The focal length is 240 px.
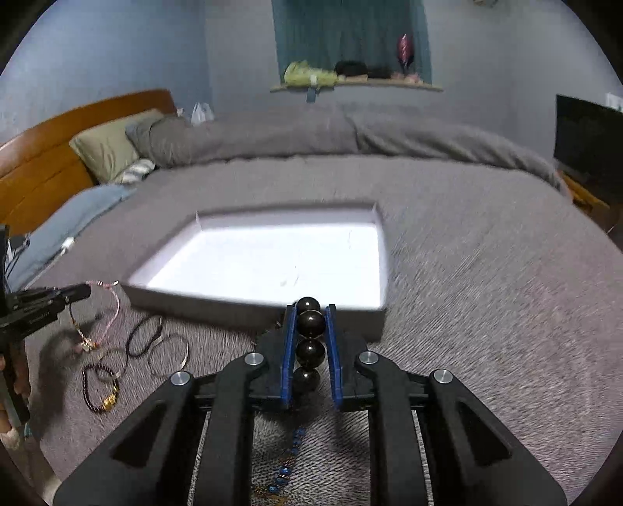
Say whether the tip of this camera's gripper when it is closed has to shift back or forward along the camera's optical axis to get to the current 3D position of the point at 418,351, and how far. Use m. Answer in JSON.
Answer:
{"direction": "forward", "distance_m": 0.024}

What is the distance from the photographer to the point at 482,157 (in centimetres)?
54.6

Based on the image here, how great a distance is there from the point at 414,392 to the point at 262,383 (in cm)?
4.9

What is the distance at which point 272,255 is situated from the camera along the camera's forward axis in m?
0.29

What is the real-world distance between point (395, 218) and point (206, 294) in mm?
272

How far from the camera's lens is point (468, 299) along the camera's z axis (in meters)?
0.18

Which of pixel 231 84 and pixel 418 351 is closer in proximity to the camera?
pixel 418 351

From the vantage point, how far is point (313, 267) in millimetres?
258

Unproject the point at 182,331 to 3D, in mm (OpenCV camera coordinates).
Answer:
(-121, 73, 199)

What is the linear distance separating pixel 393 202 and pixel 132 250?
0.48 meters

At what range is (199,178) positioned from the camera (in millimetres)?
669

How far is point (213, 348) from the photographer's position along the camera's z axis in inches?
7.08

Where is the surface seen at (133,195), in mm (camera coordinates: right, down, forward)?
(-655, -224, 702)

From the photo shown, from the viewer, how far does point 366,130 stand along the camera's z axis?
64.0 cm

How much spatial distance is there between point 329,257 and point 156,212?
0.47 metres

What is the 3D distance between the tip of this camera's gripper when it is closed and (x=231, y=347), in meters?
0.09

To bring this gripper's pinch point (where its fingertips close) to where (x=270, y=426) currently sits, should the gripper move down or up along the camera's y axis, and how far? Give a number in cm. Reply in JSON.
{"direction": "down", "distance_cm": 7.2}

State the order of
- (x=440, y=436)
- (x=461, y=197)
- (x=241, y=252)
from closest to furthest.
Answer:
(x=440, y=436), (x=241, y=252), (x=461, y=197)

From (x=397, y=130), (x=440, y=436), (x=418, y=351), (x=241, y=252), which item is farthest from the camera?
(x=397, y=130)

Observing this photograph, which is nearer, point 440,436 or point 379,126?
point 440,436

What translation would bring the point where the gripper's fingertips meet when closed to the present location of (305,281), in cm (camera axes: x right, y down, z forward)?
(-0.5, -1.0, 11.1)

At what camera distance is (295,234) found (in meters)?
0.32

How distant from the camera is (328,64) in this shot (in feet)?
6.79

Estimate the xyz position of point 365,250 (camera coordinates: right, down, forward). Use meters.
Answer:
(0.065, -0.006, 0.269)

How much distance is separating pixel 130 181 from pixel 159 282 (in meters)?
0.93

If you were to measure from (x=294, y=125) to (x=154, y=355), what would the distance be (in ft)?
2.58

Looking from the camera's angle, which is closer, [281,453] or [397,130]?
[281,453]
